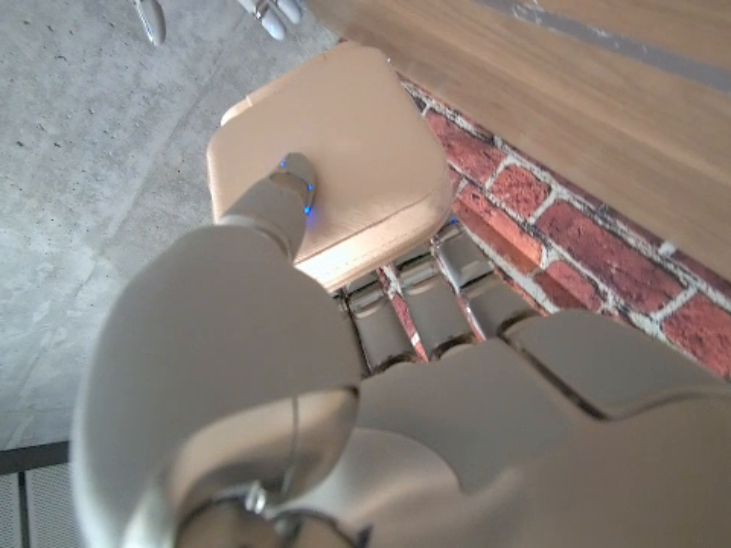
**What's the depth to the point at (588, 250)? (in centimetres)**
Around 49 centimetres

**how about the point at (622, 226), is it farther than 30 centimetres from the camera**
Yes

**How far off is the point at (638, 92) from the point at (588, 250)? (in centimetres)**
Around 24 centimetres

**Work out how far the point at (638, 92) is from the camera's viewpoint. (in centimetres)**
Around 29 centimetres

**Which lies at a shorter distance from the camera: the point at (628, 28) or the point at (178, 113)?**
The point at (628, 28)

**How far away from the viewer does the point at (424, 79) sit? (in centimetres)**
Around 64 centimetres

